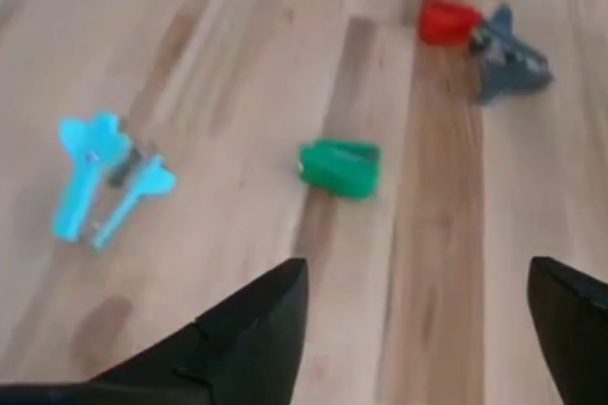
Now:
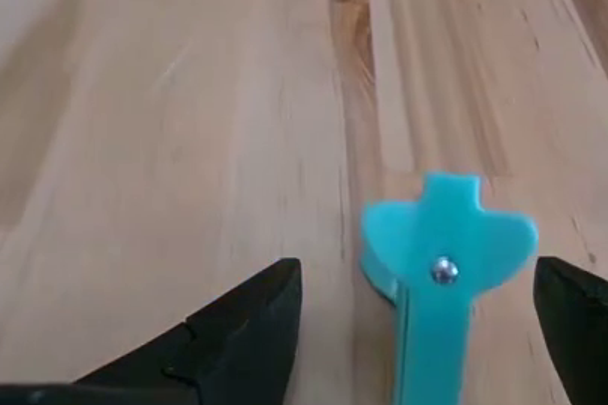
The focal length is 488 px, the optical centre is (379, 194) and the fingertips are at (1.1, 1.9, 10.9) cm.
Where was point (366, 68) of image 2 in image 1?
[172, 64]
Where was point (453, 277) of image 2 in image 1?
[94, 160]
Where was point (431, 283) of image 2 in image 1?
[84, 161]
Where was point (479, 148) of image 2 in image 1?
[213, 118]
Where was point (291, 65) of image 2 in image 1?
[126, 56]
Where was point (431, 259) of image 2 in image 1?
[87, 150]
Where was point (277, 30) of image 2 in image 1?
[129, 35]
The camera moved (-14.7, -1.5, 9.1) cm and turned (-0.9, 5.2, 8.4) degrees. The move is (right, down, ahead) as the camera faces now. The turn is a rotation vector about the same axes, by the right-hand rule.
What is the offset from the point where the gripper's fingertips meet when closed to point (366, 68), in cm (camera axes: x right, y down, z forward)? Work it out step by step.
Same point in image 1: (172, 64)
Lens distortion: small
Corrected for the turn = (172, 64) rotated by (0.9, -5.2, -8.4) degrees = (98, 86)
Shift in x = 98 - 366 = -268 px
Pixels from centre = 98 - 379 = -281 px
Depth = (focal length · move right - pixels from centre · move ahead) / shift = (488 · (-14.7) - (-281) · 9.1) / (-268) = (-7173.6 - (-2557.1)) / (-268) = -4616.5 / (-268) = 17.2 cm
Right of the camera = (x - centre x) · depth / focal length = (366 - 379) · 17.2 / 488 = -0.5 cm
Down from the camera = (y - centre y) · depth / focal length = (68 - 194) · 17.2 / 488 = -4.4 cm
From the fingertips = (right, down, depth) - fingertips = (-0.5, -4.4, 17.2) - (1.1, 1.9, 10.9) = (-1.6, -6.3, 6.3) cm
Would the fingertips close on that exact spot? no
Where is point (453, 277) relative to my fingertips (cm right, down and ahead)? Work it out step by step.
Same point in image 1: (94, 160)
Lens distortion: small
Corrected for the turn = (94, 160) rotated by (0.9, -5.2, -8.4) degrees = (28, 198)
Shift in x = 28 - 453 = -425 px
Pixels from centre = 28 - 379 = -351 px
Depth = (focal length · move right - pixels from centre · move ahead) / shift = (488 · (-14.7) - (-351) · 9.1) / (-425) = (-7173.6 - (-3194.1)) / (-425) = -3979.5 / (-425) = 9.4 cm
Right of the camera = (x - centre x) · depth / focal length = (453 - 379) · 9.4 / 488 = 1.4 cm
Down from the camera = (y - centre y) · depth / focal length = (277 - 194) · 9.4 / 488 = 1.6 cm
From the fingertips = (right, down, depth) - fingertips = (1.4, 1.6, 9.4) - (1.1, 1.9, 10.9) = (0.3, -0.3, -1.5) cm
Would the fingertips close on that exact spot? yes
